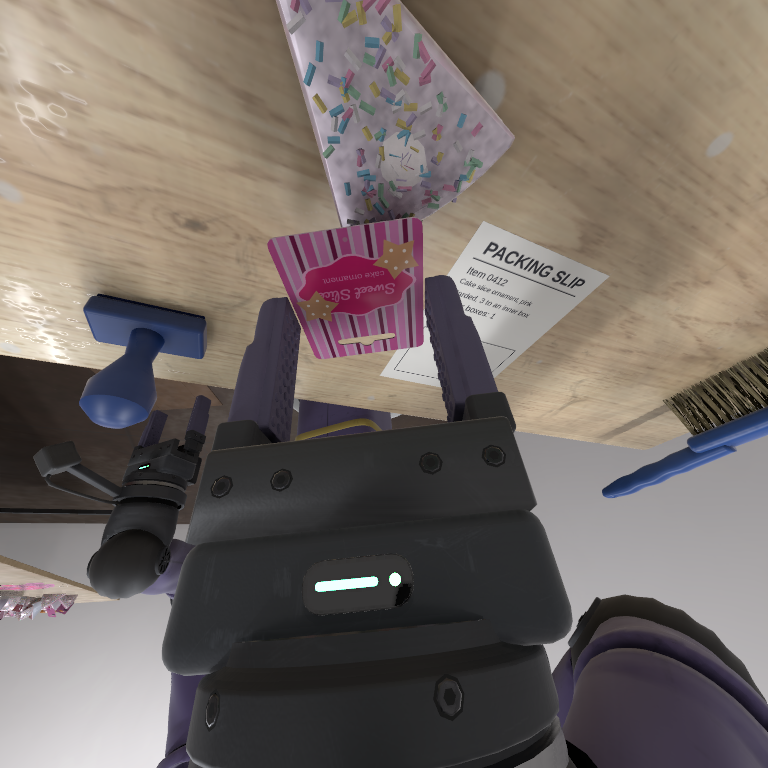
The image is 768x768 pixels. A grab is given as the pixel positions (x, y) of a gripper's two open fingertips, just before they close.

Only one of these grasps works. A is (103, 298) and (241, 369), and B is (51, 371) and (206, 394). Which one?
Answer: B

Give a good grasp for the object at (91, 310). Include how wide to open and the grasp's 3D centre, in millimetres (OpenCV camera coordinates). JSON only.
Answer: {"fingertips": [[63, 368], [194, 381]], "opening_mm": 64, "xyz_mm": [-145, -5, 186]}

